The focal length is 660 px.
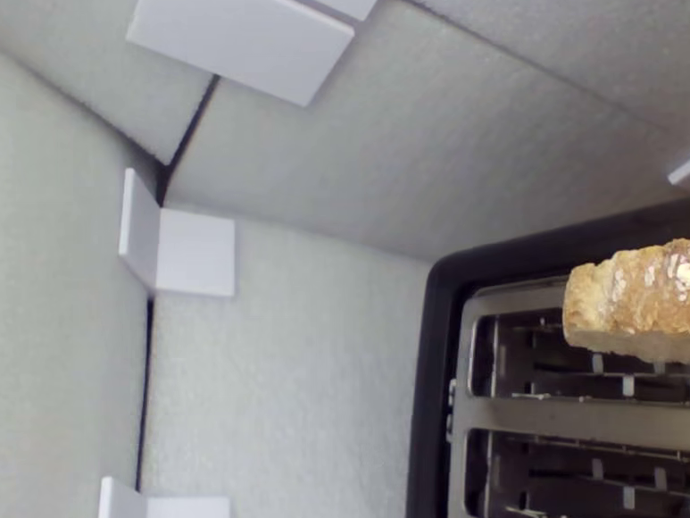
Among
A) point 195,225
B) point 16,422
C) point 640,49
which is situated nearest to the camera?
point 16,422

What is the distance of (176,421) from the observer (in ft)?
1.733

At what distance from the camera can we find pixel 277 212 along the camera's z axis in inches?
25.94

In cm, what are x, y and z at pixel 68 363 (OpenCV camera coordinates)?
(-17.5, 6.6, 43.5)

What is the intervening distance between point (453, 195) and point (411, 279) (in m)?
0.114

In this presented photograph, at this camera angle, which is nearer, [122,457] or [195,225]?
[122,457]

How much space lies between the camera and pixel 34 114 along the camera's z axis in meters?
0.479

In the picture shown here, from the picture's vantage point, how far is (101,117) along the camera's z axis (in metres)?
0.547

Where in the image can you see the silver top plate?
(602, 419)

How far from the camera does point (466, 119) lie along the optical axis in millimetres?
551

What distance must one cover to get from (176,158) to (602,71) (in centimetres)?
36.8

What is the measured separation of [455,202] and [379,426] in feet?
0.755

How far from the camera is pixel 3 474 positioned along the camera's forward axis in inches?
14.12

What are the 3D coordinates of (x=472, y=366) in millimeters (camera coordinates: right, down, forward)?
(92, 78, 469)

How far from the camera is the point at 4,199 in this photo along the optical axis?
42.7 cm

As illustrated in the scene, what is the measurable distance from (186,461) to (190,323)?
119 mm

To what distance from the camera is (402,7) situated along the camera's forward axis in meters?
0.458

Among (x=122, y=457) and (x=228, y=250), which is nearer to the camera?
(x=122, y=457)
